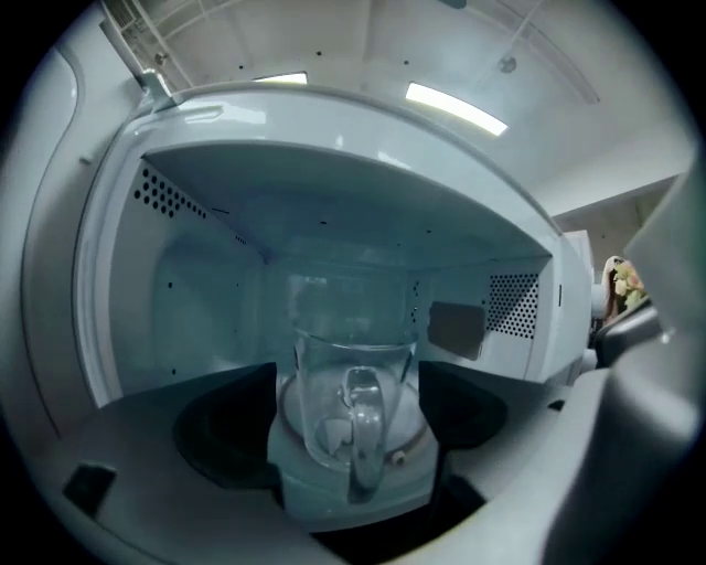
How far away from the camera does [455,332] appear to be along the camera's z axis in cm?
21.5

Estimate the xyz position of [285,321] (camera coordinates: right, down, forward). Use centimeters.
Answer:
(-12.4, 7.1, 29.0)

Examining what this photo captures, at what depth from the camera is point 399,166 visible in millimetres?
56

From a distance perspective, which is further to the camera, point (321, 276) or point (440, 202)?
point (321, 276)

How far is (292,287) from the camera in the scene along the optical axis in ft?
0.968

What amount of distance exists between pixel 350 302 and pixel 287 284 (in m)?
0.124

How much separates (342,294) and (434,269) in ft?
0.572

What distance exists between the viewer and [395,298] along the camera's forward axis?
34.9cm

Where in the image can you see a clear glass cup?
[353, 382]

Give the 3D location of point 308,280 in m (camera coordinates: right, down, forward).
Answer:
(-0.083, -0.004, 0.302)

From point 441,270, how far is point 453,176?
22.4 cm

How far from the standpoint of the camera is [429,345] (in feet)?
0.860

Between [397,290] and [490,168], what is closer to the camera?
[490,168]

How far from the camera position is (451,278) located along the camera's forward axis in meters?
0.235

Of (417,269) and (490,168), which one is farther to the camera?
(417,269)

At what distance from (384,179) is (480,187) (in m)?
0.051

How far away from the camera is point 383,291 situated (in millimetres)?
342

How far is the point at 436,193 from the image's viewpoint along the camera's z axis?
0.068 metres
